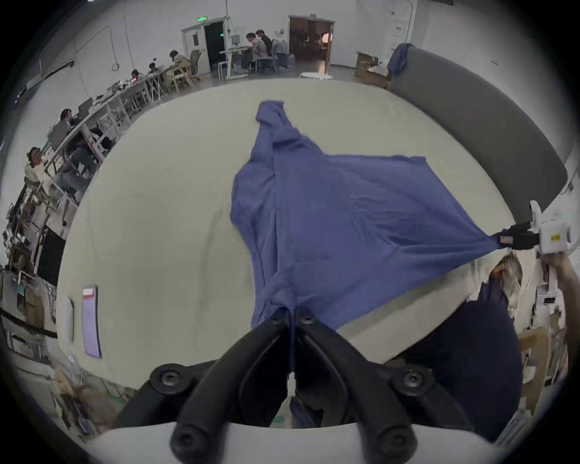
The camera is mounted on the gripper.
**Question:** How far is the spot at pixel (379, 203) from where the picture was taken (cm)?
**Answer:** roughly 26.9 cm

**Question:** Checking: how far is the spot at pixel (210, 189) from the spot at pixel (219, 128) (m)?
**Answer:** roughly 0.297 m

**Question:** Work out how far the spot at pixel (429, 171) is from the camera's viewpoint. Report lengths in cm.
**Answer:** roughly 40.5 cm

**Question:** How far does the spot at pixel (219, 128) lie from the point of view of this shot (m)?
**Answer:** roughly 0.471 m

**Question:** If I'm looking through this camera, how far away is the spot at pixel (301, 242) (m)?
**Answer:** roughly 0.252 m

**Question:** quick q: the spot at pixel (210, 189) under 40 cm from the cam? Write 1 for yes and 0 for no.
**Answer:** 1

